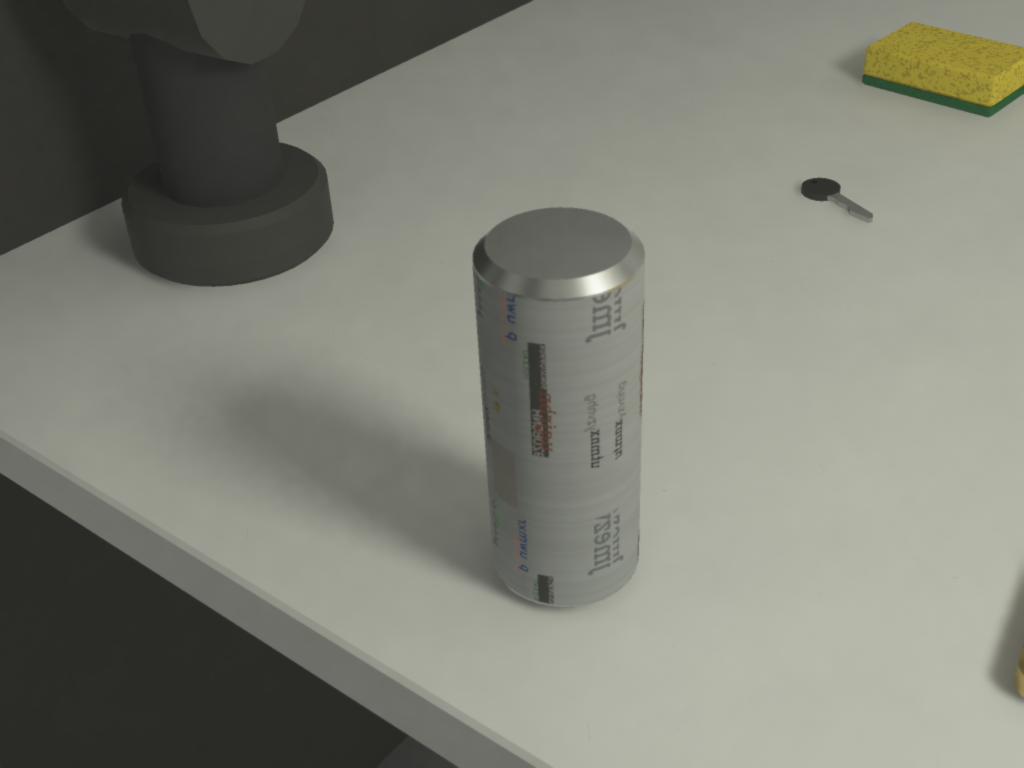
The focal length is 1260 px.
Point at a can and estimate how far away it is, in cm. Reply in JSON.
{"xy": [562, 400], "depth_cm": 38.7}
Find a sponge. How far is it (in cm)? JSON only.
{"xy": [946, 68], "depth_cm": 76.1}
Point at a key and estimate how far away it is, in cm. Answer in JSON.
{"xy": [833, 194], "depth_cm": 68.0}
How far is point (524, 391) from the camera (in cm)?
38.9
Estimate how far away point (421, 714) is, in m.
0.423
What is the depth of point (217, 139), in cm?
60.9
